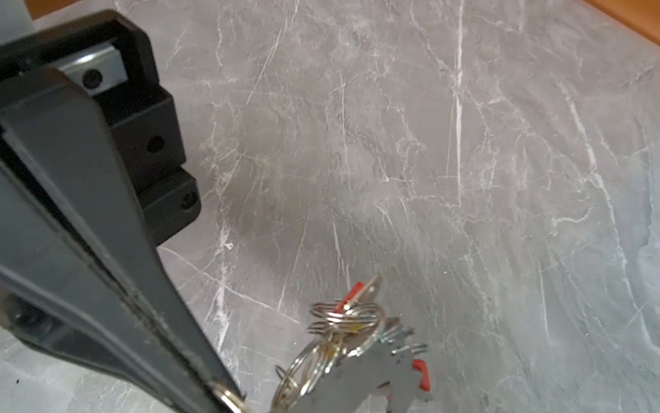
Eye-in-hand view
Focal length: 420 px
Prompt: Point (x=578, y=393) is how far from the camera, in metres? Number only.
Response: 0.286

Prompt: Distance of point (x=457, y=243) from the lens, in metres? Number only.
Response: 0.357

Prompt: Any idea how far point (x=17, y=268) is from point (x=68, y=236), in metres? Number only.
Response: 0.012

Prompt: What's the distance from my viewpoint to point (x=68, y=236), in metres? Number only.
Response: 0.098

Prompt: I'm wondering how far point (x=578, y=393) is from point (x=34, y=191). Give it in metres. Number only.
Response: 0.335

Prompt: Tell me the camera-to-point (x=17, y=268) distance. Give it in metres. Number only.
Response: 0.089

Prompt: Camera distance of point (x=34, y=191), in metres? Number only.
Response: 0.107

